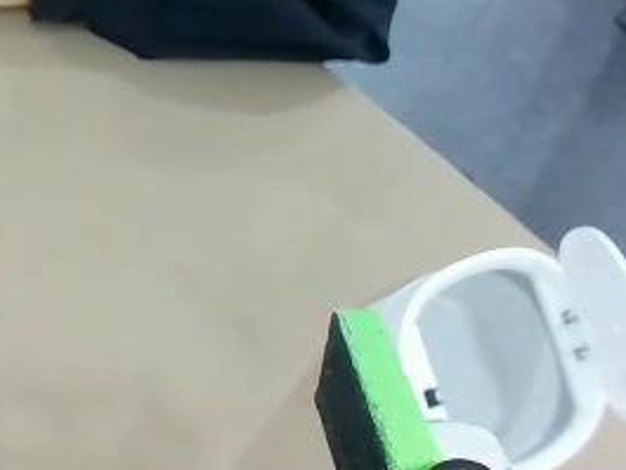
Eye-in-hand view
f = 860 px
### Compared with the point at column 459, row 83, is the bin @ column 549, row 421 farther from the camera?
no

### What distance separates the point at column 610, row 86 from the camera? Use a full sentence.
Along the camera's viewing axis, the point at column 610, row 86 is 1860 millimeters out.

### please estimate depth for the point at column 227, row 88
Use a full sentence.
The range from the camera to the point at column 227, row 88 is 628 millimeters.

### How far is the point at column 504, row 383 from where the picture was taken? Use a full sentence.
Relative to the camera, the point at column 504, row 383 sits at a depth of 589 millimeters.

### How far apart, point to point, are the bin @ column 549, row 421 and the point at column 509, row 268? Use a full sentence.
Measured in 3D, the distance from the bin @ column 549, row 421 to the point at column 509, row 268 is 115 millimeters.

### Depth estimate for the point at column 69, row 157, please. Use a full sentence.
The point at column 69, row 157 has a depth from the camera of 583 millimeters.

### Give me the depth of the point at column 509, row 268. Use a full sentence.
In camera coordinates, the point at column 509, row 268 has a depth of 517 millimeters.

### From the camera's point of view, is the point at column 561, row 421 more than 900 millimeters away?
no

